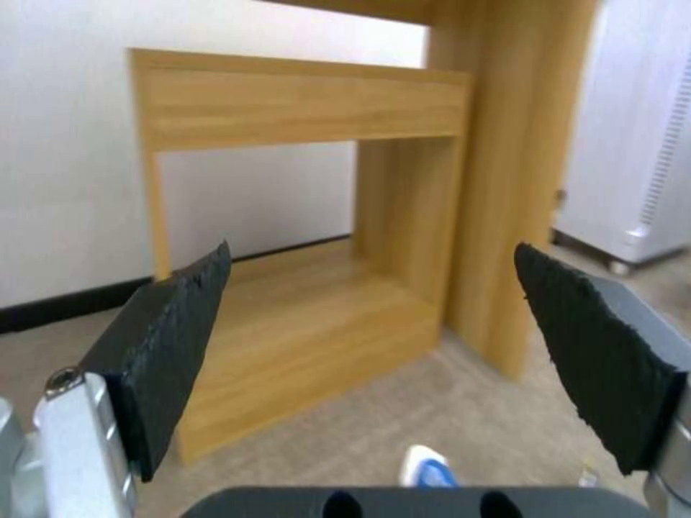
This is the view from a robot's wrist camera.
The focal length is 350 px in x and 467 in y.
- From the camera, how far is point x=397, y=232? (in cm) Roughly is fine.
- 88 centimeters.
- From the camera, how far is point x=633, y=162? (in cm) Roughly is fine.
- 114 centimeters.
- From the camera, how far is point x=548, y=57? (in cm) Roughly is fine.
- 60 centimeters.
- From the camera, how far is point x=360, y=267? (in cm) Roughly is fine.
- 95 centimeters.
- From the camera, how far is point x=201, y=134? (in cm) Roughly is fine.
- 44 centimeters.
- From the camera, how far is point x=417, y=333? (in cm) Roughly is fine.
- 79 centimeters.
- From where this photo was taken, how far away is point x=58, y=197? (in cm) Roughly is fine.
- 77 centimeters.
